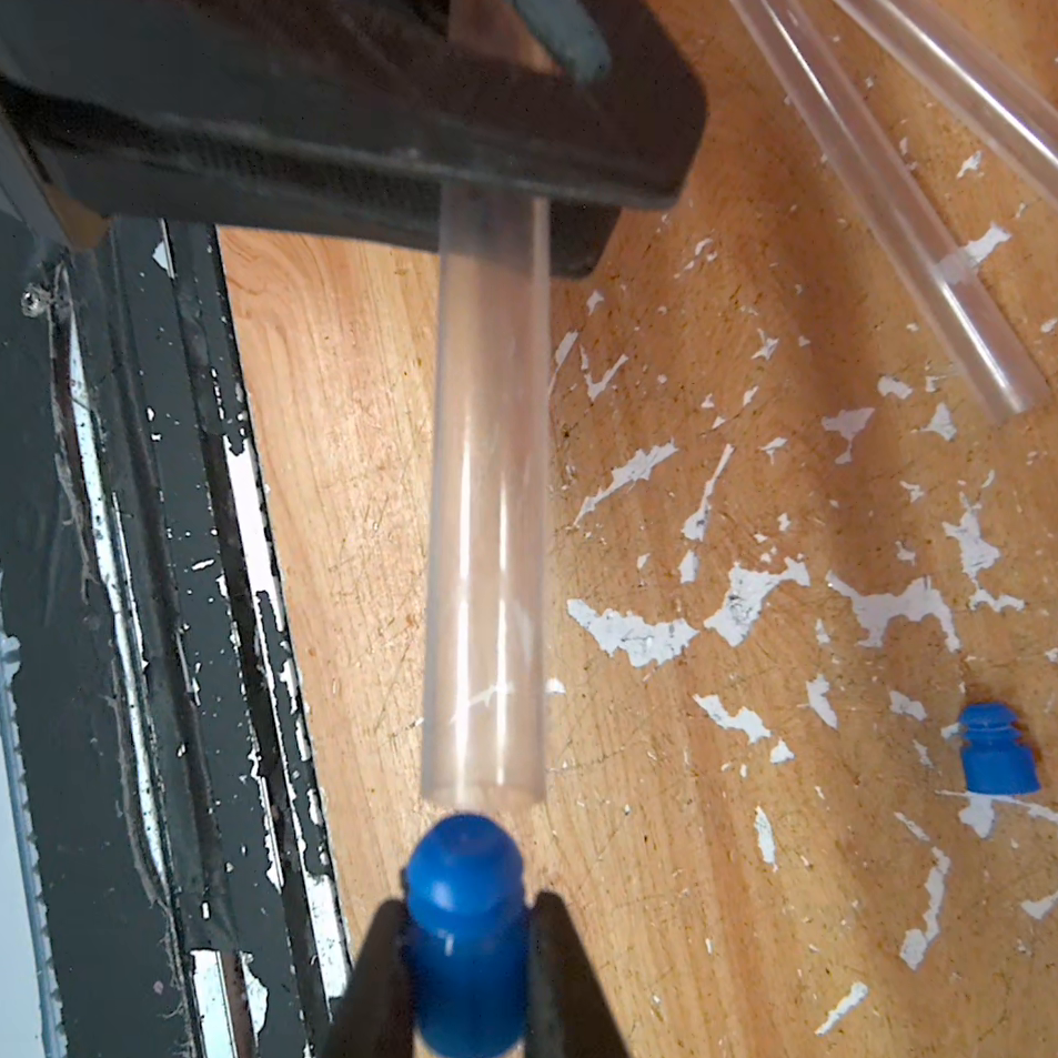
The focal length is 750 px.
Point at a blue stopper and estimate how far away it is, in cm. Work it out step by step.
Pixel: (469, 864)
Endpoints: (405, 939), (526, 937)
Size in pixels = sqrt((526 - 405)^2 + (939 - 937)^2) = 121 px
Actual size ≈ 1.3 cm
Depth = focal length * actual size / size in pixels = 750 * 1.3 / 121 = 8.1 cm
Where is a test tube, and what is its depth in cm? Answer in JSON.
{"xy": [935, 266], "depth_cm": 20.8}
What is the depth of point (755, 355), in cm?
22.4
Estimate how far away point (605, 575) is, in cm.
23.3
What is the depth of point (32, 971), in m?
0.280
